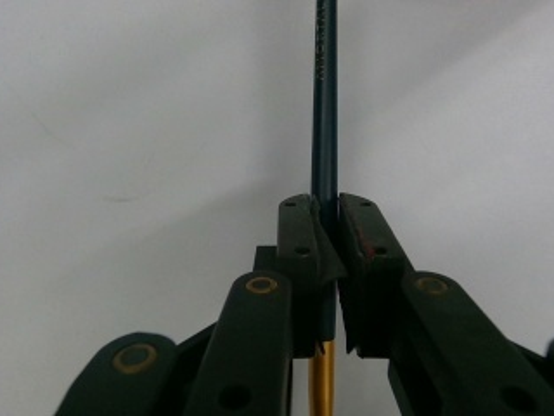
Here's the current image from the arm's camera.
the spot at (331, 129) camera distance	9.4 cm.
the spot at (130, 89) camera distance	12.3 cm.
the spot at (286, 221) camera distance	8.7 cm.
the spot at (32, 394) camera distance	12.5 cm.
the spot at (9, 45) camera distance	12.3 cm.
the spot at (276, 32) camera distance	12.2 cm.
